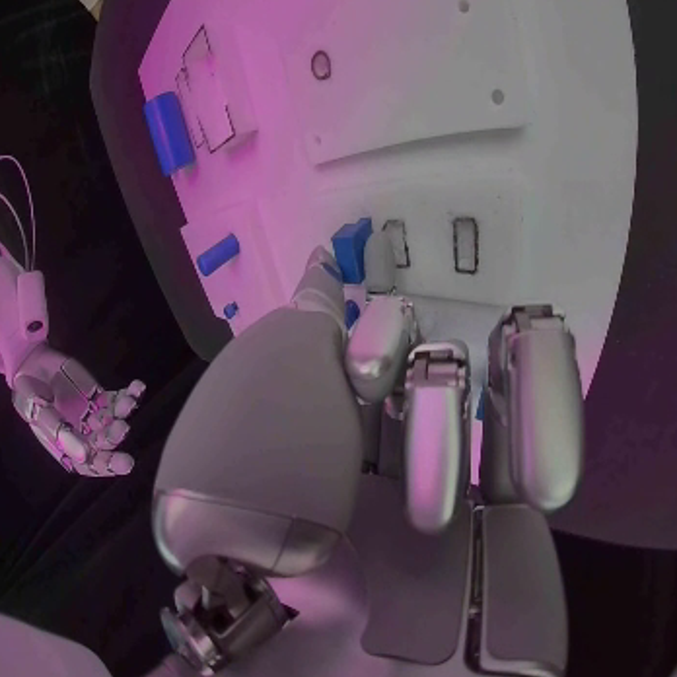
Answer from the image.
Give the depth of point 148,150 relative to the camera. 24.2 cm
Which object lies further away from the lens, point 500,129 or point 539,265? point 539,265
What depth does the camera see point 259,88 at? 13.4 cm
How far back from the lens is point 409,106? 9.7 cm
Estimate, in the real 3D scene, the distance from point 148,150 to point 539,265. 38.9 cm
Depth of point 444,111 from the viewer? 9.1 cm
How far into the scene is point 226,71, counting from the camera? 12.5 cm
